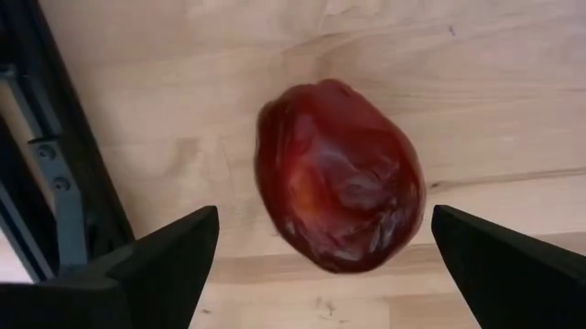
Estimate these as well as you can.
Prompt: distance left right from fingers to the dark red apple? [cm] Tell me briefly.
Response: Maybe 0.7 cm to the right.

Prompt: How far do you have to raise or lower the gripper, in its own frame, to point straight at the dark red apple? [cm] Tell me briefly.
Response: Estimate: 1.4 cm up.

